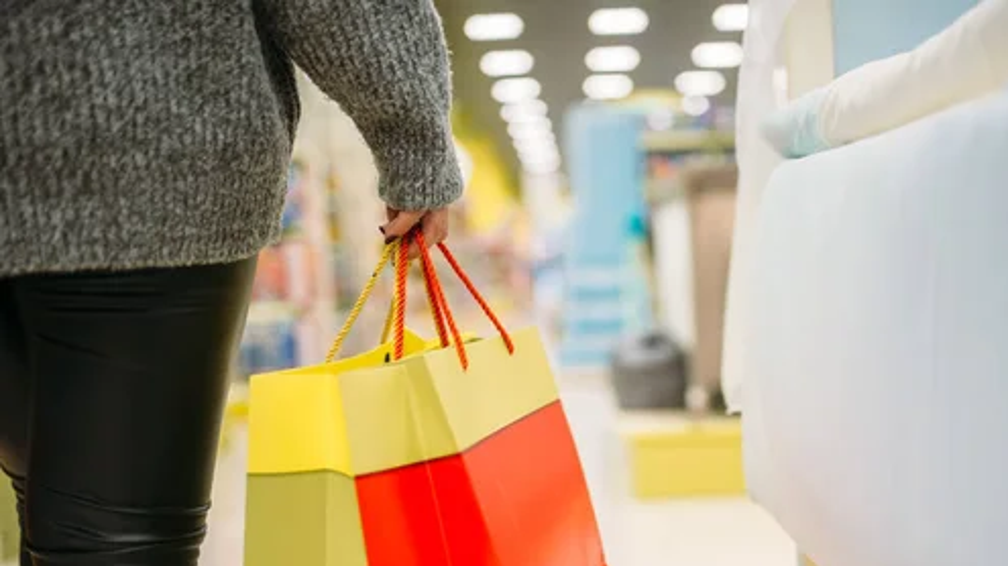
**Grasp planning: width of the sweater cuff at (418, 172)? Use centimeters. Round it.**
around 8cm

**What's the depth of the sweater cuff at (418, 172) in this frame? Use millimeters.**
around 1370mm

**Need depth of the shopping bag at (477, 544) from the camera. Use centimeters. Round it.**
around 136cm

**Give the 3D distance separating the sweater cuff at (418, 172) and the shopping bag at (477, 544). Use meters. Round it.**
around 0.35m

